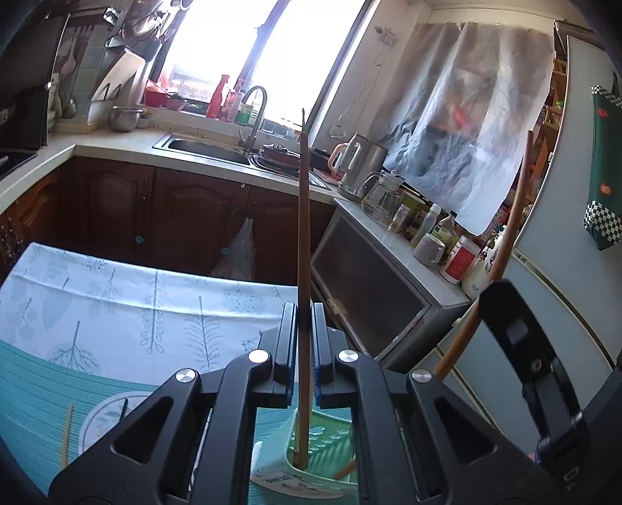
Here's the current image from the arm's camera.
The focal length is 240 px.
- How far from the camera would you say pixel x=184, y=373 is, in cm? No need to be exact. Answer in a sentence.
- Pixel x=184, y=373 is at a depth of 6 cm.
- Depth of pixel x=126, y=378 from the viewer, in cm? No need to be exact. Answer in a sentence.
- The camera depth at pixel x=126, y=378 is 19 cm.
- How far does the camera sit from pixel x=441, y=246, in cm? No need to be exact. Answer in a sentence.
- Relative to the camera, pixel x=441, y=246 sits at a depth of 65 cm.
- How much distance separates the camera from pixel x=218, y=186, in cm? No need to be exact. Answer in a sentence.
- The estimated depth of pixel x=218, y=186 from the camera is 73 cm.
